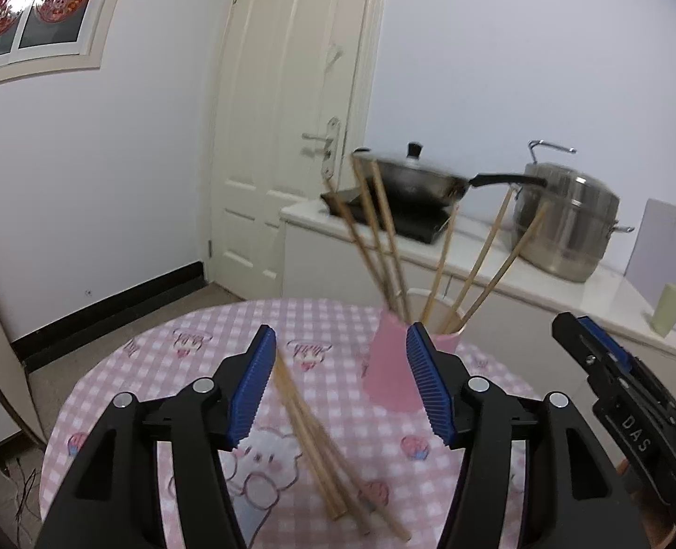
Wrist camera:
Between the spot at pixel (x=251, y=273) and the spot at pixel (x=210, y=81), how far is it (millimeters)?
1102 millimetres

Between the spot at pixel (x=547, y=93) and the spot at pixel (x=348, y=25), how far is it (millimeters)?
770 millimetres

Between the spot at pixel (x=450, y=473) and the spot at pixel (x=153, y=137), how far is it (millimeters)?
1625 millimetres

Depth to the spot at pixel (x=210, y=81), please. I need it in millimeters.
1206 millimetres

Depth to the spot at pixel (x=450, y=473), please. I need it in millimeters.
207 millimetres

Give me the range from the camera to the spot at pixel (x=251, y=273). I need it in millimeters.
1515 millimetres

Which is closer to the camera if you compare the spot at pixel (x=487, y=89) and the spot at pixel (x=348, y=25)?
the spot at pixel (x=487, y=89)

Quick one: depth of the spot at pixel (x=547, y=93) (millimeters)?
596 millimetres

